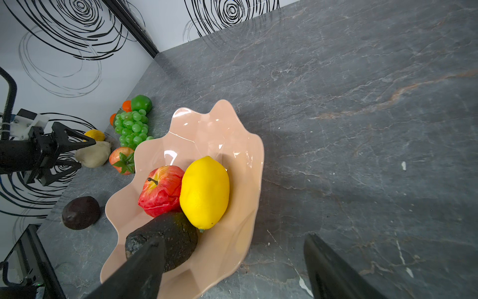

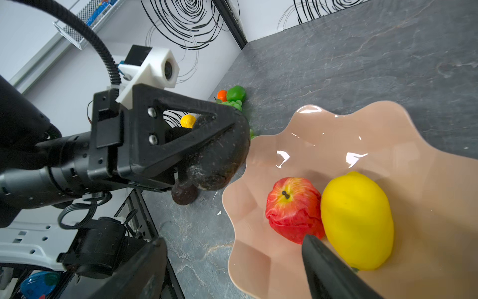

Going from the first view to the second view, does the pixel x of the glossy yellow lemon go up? yes
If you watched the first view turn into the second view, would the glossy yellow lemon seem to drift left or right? right
